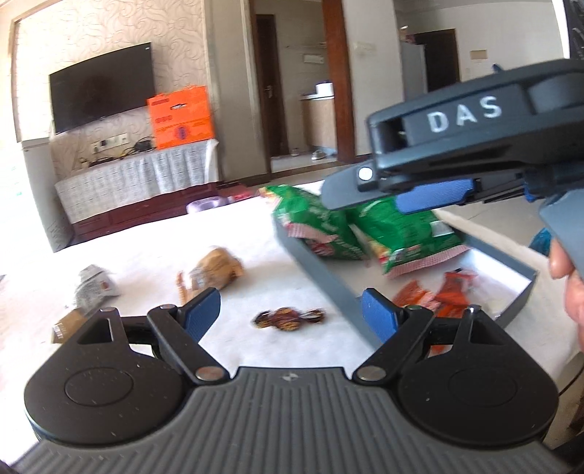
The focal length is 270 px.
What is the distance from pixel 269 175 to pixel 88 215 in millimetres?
1592

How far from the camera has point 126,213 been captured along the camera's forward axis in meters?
1.647

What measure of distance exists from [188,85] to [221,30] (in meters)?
0.565

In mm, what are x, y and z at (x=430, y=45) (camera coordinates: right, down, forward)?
(2325, -3080, 3352)

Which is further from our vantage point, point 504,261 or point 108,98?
point 108,98

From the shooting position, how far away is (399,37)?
2.487 m

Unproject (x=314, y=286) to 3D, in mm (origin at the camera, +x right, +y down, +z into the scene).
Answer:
(24, 63, 287)

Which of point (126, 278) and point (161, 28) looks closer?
point (126, 278)

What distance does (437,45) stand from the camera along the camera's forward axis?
3.242m

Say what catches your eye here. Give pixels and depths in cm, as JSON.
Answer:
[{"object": "dark twisted-wrapper candy", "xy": [288, 319], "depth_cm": 23.0}, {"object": "brown packet", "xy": [68, 323], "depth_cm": 19.7}, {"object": "shallow grey tray", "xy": [321, 270], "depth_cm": 25.3}]

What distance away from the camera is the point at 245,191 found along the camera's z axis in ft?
6.872

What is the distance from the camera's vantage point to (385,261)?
0.285 meters

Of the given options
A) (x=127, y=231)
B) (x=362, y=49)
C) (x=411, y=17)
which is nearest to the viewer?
(x=127, y=231)

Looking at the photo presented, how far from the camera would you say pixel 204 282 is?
28.0 centimetres

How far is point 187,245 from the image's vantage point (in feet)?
1.337

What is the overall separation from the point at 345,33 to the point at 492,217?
7.301 ft

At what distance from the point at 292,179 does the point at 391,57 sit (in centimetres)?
190.2

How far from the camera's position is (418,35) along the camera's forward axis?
3.446 meters
